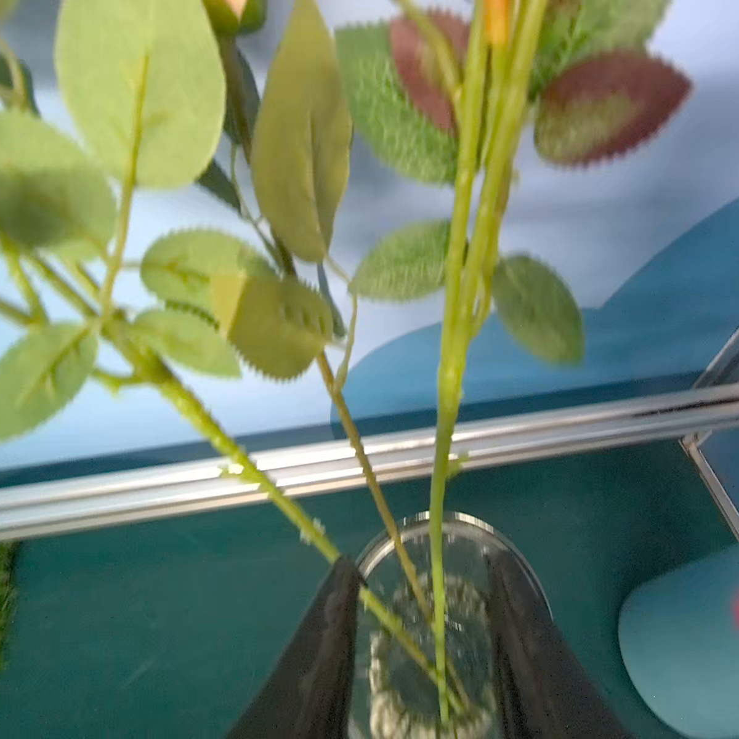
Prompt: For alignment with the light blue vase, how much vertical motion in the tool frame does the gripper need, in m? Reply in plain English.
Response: The up/down offset of the light blue vase from the tool axis, in the gripper's frame, is 0.22 meters down.

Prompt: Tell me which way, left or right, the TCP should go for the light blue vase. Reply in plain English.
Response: To center on the light blue vase, the arm must translate right.

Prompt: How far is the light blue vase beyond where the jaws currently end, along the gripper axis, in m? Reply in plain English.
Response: The gripper's remaining advance to be level with the light blue vase is 0.10 meters.

